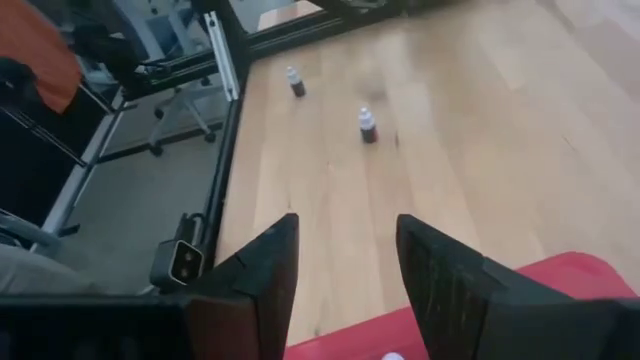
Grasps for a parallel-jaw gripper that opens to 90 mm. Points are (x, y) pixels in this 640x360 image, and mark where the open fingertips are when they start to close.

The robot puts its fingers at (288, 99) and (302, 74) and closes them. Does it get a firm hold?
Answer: Yes

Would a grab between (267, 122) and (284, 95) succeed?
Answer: No

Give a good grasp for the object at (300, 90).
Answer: [[286, 91], [309, 81]]

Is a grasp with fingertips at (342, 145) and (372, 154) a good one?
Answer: No

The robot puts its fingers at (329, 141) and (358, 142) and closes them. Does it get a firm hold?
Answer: No

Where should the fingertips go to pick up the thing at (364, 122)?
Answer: [[354, 136], [384, 127]]

